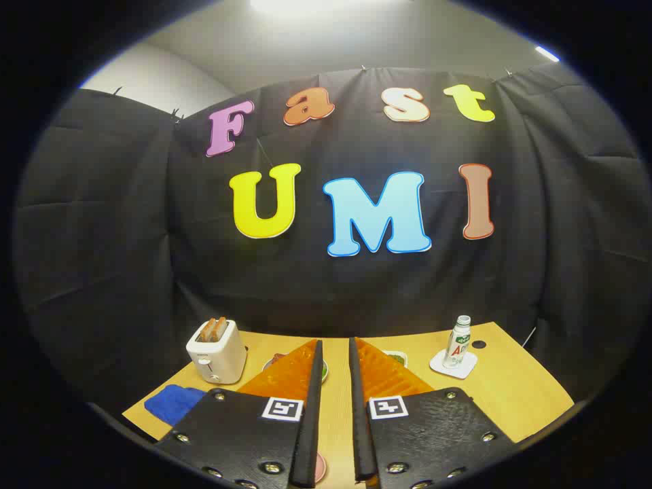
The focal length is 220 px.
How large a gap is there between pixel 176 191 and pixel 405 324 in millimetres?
923

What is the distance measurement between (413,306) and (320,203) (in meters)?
0.423

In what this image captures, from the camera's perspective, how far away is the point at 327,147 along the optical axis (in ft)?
1.832

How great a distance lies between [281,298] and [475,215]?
627 mm

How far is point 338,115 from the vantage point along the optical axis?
1.766 feet

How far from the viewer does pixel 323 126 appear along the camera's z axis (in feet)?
1.815

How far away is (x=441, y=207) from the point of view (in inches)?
20.78

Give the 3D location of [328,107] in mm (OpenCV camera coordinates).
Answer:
(0, -464, 540)

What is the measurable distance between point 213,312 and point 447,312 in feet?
2.552

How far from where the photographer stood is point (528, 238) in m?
0.466

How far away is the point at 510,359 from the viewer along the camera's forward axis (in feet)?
1.075

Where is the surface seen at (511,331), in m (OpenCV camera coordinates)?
(0.653, 0.348, 0.519)

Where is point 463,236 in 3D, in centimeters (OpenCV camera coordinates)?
(37.7, -2.9, 53.1)

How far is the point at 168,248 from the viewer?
68.6cm

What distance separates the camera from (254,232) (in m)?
0.624

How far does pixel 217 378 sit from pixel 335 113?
82.3 centimetres

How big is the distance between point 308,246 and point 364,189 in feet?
0.749

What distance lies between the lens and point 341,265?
1.961 feet
